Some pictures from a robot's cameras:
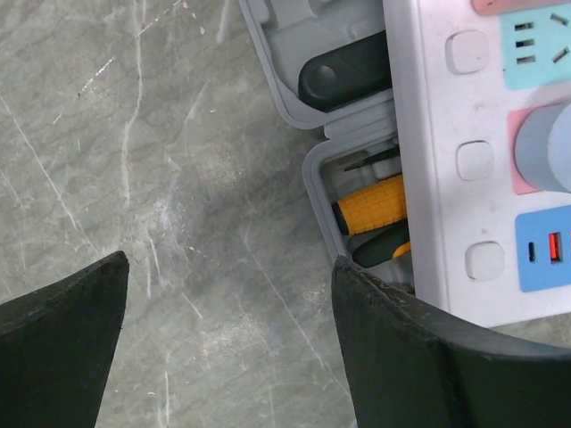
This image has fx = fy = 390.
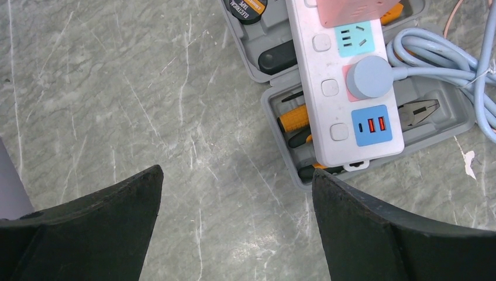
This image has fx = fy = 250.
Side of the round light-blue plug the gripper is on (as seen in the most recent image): left
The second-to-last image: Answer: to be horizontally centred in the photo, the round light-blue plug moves left.
